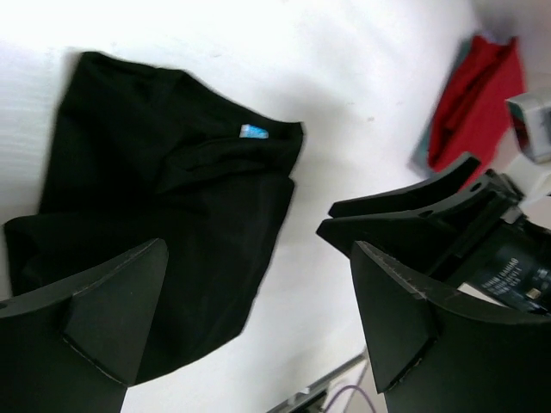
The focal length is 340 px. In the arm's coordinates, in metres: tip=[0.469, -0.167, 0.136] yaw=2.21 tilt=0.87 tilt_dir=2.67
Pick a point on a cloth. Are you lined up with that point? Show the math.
Cloth: pixel (151, 161)
Spot straight below the gripper: (131, 172)
Error right in the image ~ 0.014 m
Error up in the image ~ 0.004 m
Image right, in the arm's axes = (cos(yaw), sin(yaw)) = (cos(2.21), sin(2.21)) = (-0.597, 0.803)
Image up, in the arm's axes = (-sin(yaw), cos(yaw)) = (-0.803, -0.597)
Move = error right * image right + error up * image up = 0.014 * (-0.597, 0.803) + 0.004 * (-0.803, -0.597) = (-0.012, 0.009) m
Target = tip + move = (0.469, -0.167) + (-0.012, 0.009) = (0.457, -0.158) m
Distance to move = sqrt((-0.012)**2 + 0.009**2) = 0.015 m
Lined up (within 0.02 m)? 0.015 < 0.02, so yes
